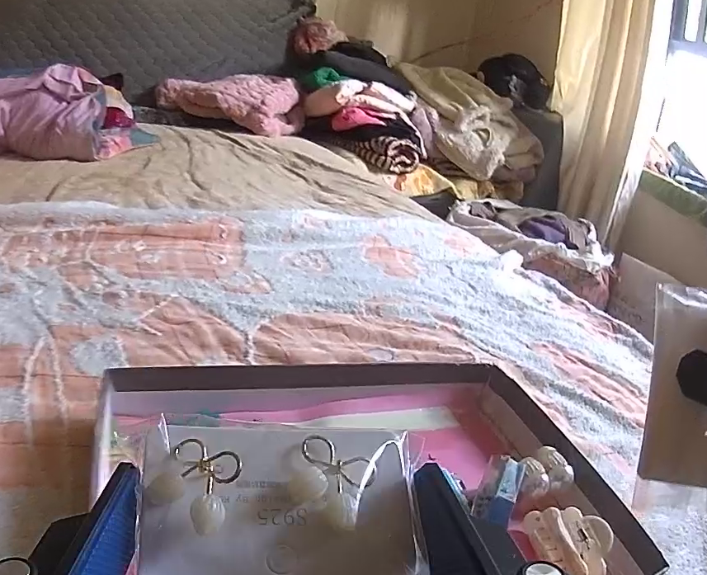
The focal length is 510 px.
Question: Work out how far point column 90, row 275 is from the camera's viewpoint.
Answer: 482 millimeters

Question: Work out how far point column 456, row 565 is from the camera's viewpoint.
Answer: 80 millimeters

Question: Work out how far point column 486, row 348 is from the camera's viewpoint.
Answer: 514 millimeters

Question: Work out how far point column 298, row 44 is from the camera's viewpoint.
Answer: 1897 millimeters

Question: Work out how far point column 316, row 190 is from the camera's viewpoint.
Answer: 1049 millimeters

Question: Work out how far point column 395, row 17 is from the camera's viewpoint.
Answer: 2309 millimeters

